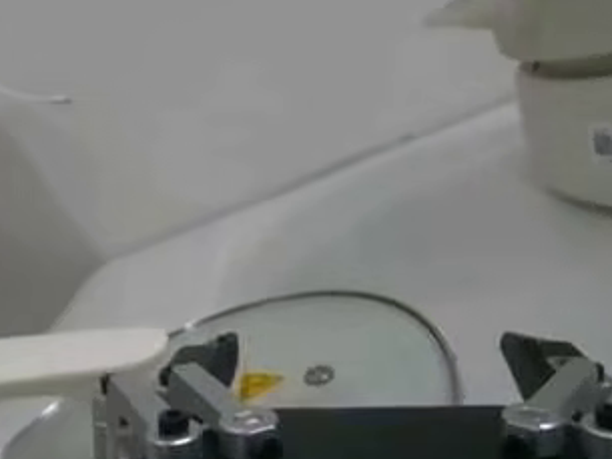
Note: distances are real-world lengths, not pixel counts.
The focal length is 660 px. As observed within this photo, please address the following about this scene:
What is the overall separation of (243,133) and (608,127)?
43.4 cm

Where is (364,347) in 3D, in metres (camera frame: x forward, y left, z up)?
(0.363, -0.032, -0.064)

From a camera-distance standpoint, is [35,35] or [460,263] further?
[35,35]

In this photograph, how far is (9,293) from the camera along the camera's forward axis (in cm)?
75.8

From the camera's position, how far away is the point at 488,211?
46.4 cm

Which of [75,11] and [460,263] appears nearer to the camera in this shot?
[460,263]

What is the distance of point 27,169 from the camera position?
0.710 m

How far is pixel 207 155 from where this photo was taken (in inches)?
27.93

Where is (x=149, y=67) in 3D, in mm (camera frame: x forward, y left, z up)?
(677, 160, 167)

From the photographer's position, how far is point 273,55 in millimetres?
676

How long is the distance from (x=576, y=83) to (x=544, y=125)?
0.158ft

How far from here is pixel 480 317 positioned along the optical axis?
0.345 metres

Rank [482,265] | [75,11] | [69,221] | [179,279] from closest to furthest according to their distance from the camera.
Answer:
[482,265] → [179,279] → [75,11] → [69,221]

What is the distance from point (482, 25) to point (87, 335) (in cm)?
26.5

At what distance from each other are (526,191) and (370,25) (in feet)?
0.945

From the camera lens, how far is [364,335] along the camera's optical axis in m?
0.373

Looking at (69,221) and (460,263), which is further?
(69,221)

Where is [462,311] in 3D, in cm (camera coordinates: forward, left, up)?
(35.9, -8.6, -4.4)

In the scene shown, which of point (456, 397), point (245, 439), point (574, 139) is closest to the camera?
point (245, 439)

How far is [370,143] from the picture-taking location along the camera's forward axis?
0.709 m

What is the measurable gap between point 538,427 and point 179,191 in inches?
23.94

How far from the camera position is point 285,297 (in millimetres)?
460
